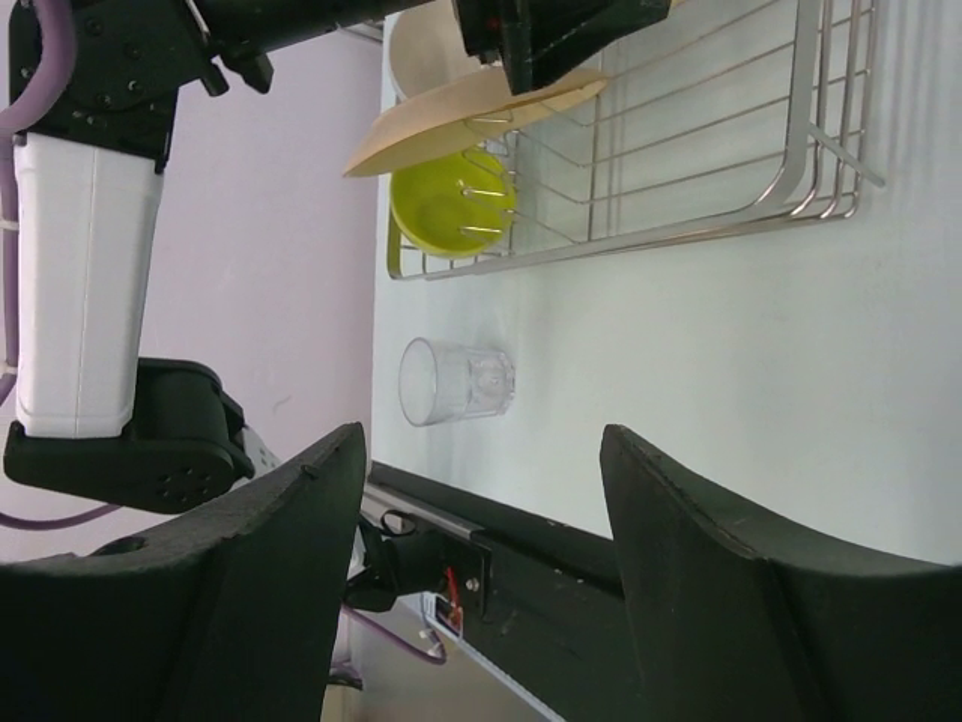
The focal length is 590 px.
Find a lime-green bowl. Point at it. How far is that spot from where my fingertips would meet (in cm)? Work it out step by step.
Where the fingertips would meet: at (482, 430), depth ≈ 14.9 cm
Lime-green bowl: at (448, 221), depth ≈ 53.3 cm
Ahead = object depth - fingertip depth = 53.3 - 14.9 = 38.4 cm
Right of the fingertips ≈ -3.4 cm
Down from the fingertips ≈ -14.6 cm
Distance = √(ahead² + right² + down²) = √(38.4² + (-3.4)² + (-14.6)²) = 41.2 cm
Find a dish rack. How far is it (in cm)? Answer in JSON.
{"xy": [726, 128], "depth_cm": 37.1}
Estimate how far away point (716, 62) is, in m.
0.38
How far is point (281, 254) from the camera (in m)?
0.88
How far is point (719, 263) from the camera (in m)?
0.38
